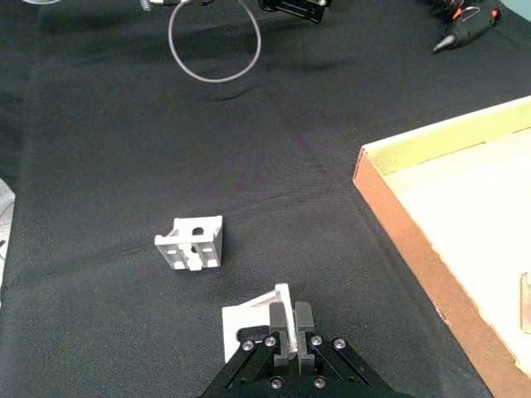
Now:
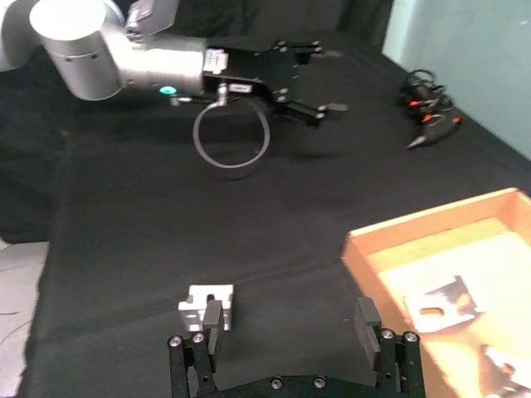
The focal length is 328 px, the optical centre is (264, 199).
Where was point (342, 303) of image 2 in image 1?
[352, 231]
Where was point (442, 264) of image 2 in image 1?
[474, 184]
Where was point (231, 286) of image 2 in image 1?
[220, 218]
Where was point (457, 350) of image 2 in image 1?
[491, 280]
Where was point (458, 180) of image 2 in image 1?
[495, 86]
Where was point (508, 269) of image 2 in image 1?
out of view
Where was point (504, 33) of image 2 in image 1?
out of view
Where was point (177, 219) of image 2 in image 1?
[158, 146]
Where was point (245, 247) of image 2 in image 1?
[238, 174]
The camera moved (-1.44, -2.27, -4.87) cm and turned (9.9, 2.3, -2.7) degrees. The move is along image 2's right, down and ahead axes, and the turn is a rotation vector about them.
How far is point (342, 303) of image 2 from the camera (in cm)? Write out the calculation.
Same point in image 1: (352, 231)
Lens distortion: small
Without the rotation = (352, 231) rotated by (-9.9, -2.3, 2.7) degrees = (338, 293)
Parallax in y = 293 - 303 = -10 px
Pixels from centre = 293 - 199 = 94 px
Depth = (focal length * move down - pixels from centre * move ahead) / parallax = (328 * (-2.27) - 94 * (-4.87)) / (-10) = (-744.56 - (-457.78)) / (-10) = -286.78 / (-10) = 28.7 cm
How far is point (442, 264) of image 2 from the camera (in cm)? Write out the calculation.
Same point in image 1: (474, 184)
Lens distortion: small
Without the rotation = (474, 184) rotated by (-9.9, -2.3, 2.7) degrees = (457, 250)
Parallax in x = 457 - 442 = 15 px
Pixels from centre = 457 - 264 = 193 px
Depth = (focal length * move right - pixels from centre * move ahead) / parallax = (328 * (-1.44) - 193 * (-4.87)) / 15 = (-472.32 - (-939.91)) / 15 = 467.59 / 15 = 31.2 cm
